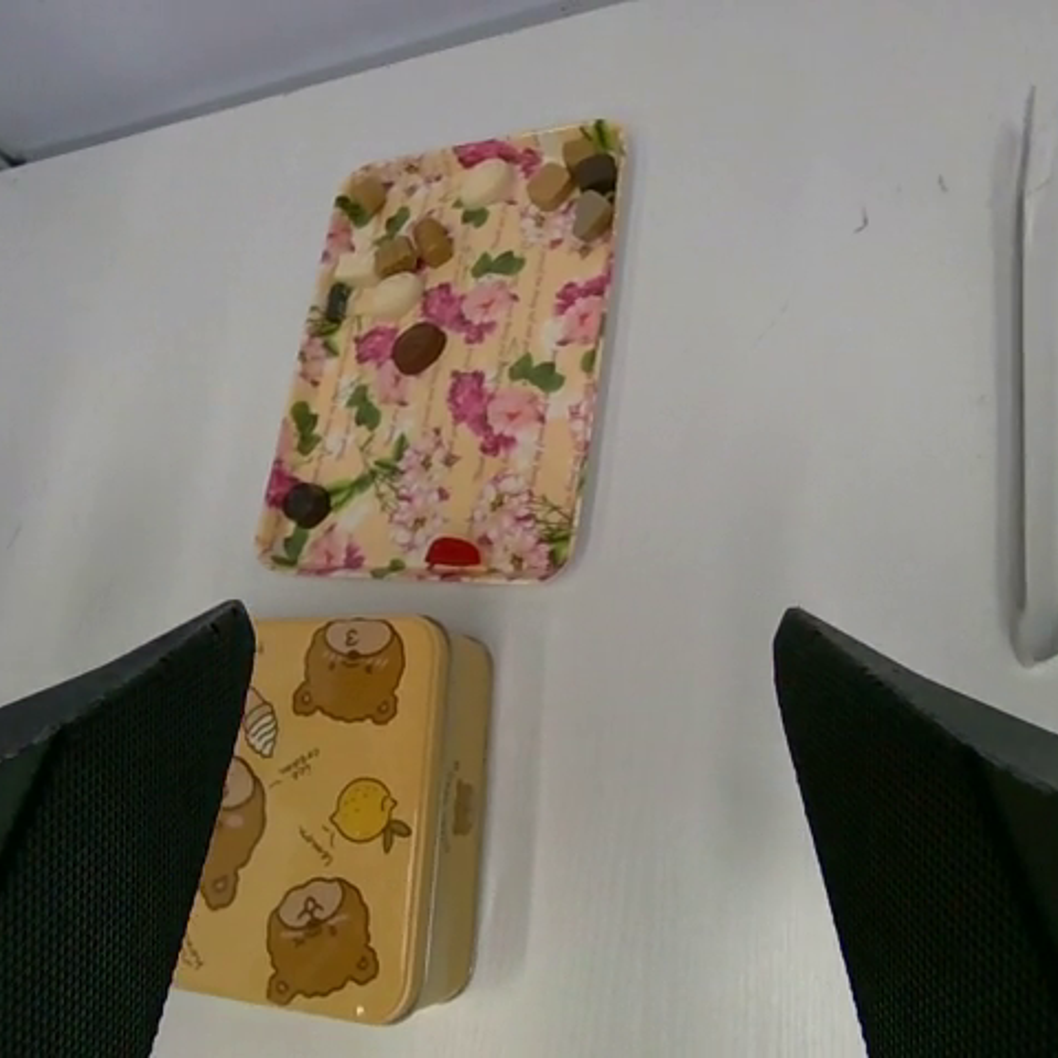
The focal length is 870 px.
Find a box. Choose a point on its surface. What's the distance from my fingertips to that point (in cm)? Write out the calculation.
Where the fingertips would meet: at (509, 632), depth ≈ 14.9 cm
Box: at (338, 887), depth ≈ 38.8 cm
Forward = object depth − fingertip depth = 38.8 − 14.9 = 23.9 cm
Right of the fingertips ≈ -8.2 cm
Down from the fingertips ≈ 14.4 cm
Distance = √(forward² + right² + down²) = √(23.9² + (-8.2)² + 14.4²) = 29.1 cm
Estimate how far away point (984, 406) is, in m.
0.397
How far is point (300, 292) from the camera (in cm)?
60.7
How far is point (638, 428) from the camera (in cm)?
46.6
